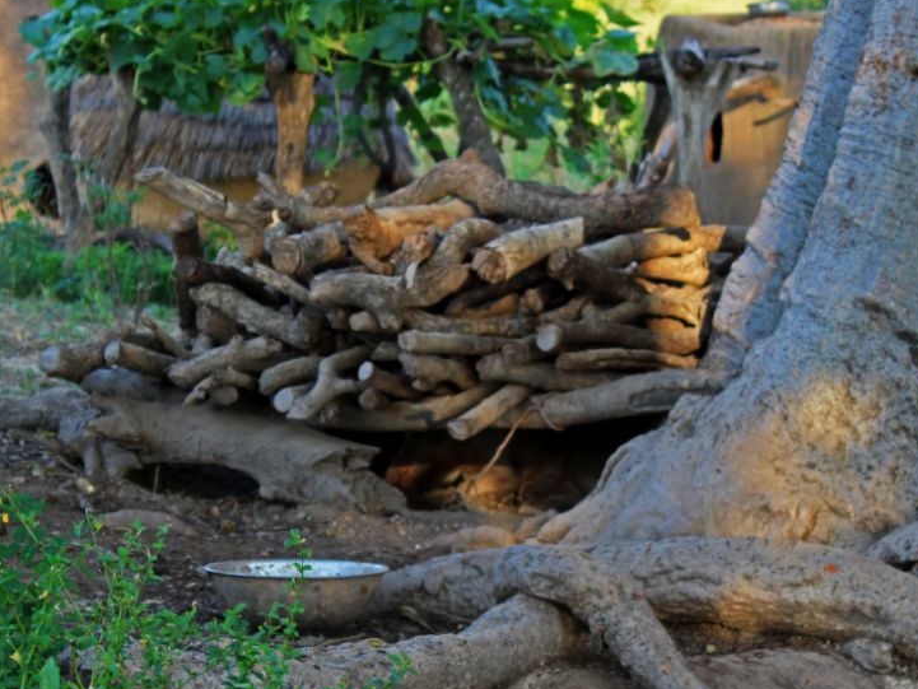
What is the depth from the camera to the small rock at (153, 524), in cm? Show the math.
Edges: (99, 521), (193, 528)
Actual size parallel to the image plane ≈ 29.5 cm
Apparent size = √((193 − 99)² + (528 − 521)²) = 94 px
Focal length ≈ 1820 px
Depth = focal length × actual size / apparent size = 1820 × 29.5 / 94 = 571.2 cm
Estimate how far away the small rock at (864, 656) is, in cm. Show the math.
Edges: (840, 649), (895, 660)
Actual size parallel to the image plane ≈ 13.2 cm
Apparent size = √((895 − 840)² + (660 − 649)²) = 56 px
Depth = focal length × actual size / apparent size = 1820 × 13.2 / 56 = 429.0 cm
